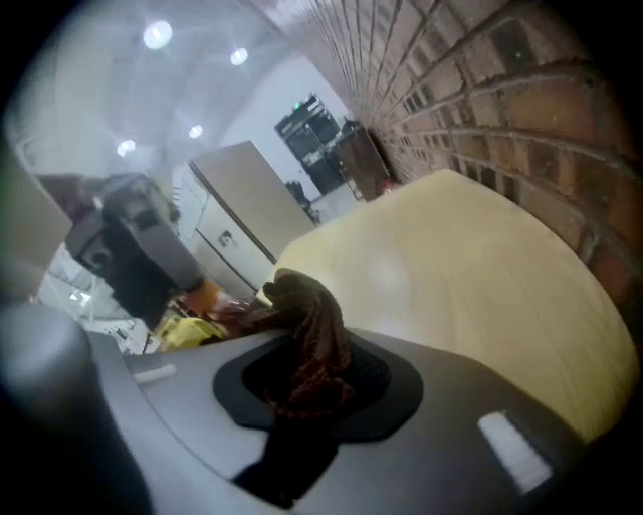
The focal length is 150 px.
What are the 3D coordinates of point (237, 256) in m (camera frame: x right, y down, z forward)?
(-1.118, 0.080, 1.853)

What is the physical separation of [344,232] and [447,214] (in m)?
0.242

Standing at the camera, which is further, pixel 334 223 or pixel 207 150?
pixel 207 150

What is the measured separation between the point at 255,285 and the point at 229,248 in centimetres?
72.9

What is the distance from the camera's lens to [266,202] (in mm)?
1721

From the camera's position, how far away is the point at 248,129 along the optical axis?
4181mm

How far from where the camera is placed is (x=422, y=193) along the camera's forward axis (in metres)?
0.306

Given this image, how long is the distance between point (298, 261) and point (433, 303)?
0.356 metres

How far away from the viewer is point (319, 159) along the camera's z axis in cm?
462.4

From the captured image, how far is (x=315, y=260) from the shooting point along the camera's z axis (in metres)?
0.376

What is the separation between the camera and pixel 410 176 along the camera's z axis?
0.902 meters

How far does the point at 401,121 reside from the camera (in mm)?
467

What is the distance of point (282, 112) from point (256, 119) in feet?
3.207

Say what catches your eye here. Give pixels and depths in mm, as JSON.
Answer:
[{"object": "dark brown cloth", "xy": [313, 337], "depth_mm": 78}, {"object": "bottle", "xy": [196, 303], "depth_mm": 99}]

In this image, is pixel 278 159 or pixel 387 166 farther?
pixel 278 159

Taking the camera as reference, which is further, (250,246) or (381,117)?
(250,246)

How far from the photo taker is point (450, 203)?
0.733 ft

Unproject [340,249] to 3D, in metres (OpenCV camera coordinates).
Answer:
(0.041, -0.002, 0.343)
